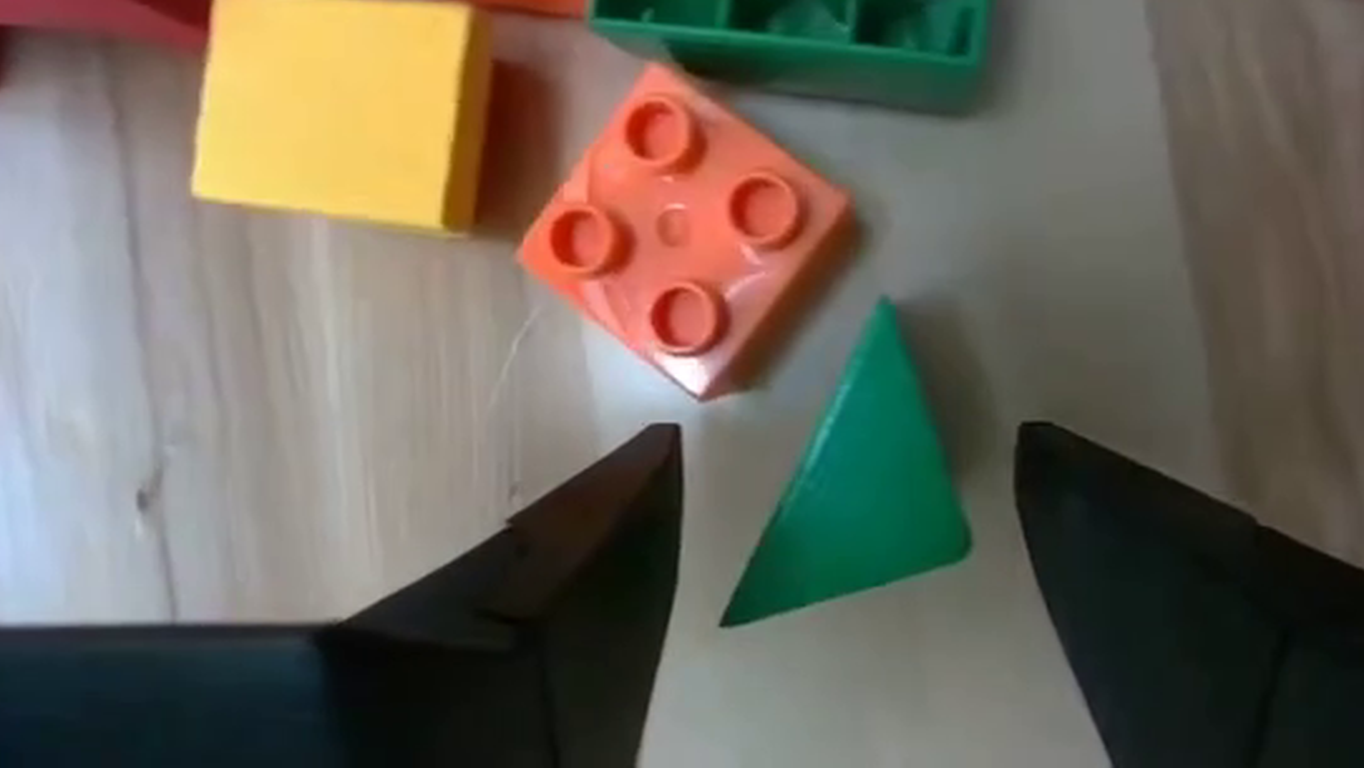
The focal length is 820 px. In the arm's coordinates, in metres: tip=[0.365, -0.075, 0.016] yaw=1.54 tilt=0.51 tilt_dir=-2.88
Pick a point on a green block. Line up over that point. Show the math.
Green block: pixel (869, 525)
Where the gripper would land: (847, 463)
Offset right in the image ≈ 0.003 m
Offset up in the image ≈ -0.006 m
Image right, in the arm's axes = (cos(yaw), sin(yaw)) = (cos(1.54), sin(1.54)) = (0.031, 1.000)
Image up, in the arm's axes = (-sin(yaw), cos(yaw)) = (-1.000, 0.031)
Move = offset right × image right + offset up × image up = 0.003 × (0.031, 1.000) + (-0.006) × (-1.000, 0.031) = (0.006, 0.003) m
Target = tip + move = (0.365, -0.075) + (0.006, 0.003) = (0.371, -0.072) m
Length of the move = √(0.006² + 0.003²) = 0.007 m
Lined up already (within 0.02 m)? 0.007 < 0.02, so yes
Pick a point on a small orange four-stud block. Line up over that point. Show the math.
Small orange four-stud block: pixel (683, 235)
Where the gripper would land: (847, 463)
Offset right in the image ≈ -0.019 m
Offset up in the image ≈ 0.027 m
Image right, in the arm's axes = (cos(yaw), sin(yaw)) = (cos(1.54), sin(1.54)) = (0.031, 1.000)
Image up, in the arm's axes = (-sin(yaw), cos(yaw)) = (-1.000, 0.031)
Move = offset right × image right + offset up × image up = -0.019 × (0.031, 1.000) + 0.027 × (-1.000, 0.031) = (-0.028, -0.018) m
Target = tip + move = (0.365, -0.075) + (-0.028, -0.018) = (0.337, -0.093) m
Length of the move = √((-0.028)² + (-0.018)²) = 0.033 m
Lined up already (within 0.02 m)? 0.033 ≥ 0.02, so no
